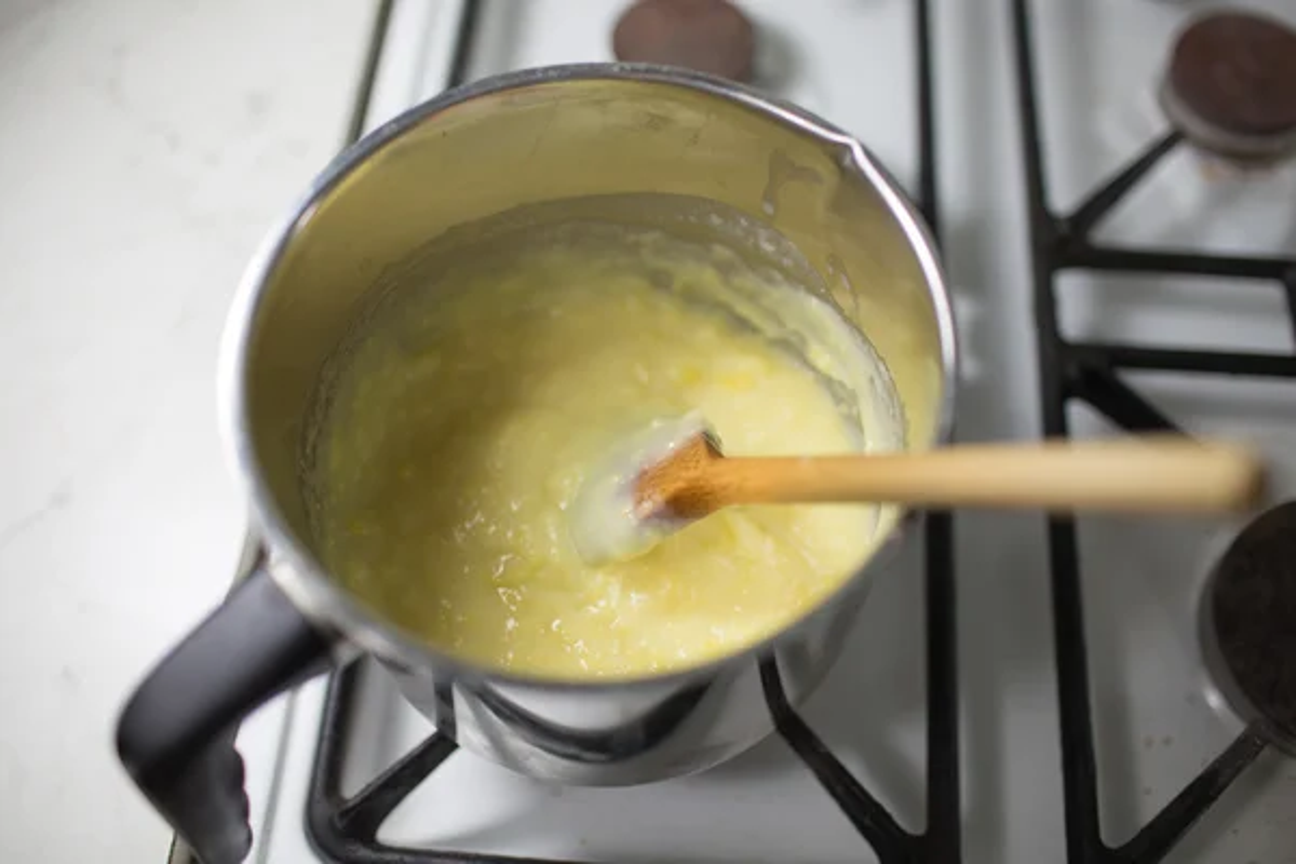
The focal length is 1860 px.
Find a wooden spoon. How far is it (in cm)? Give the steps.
Position in the image: (929, 484)
Endpoints: (579, 510), (1260, 465)
Size in pixels = √((1260 − 579)² + (510 − 465)²) = 682 px
Physical size ≈ 15.6 cm
Distance = focal length × physical size / size in pixels = 1860 × 15.6 / 682 = 42.5 cm
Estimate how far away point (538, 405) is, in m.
0.64
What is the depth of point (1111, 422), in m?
0.61
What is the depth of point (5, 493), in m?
0.61
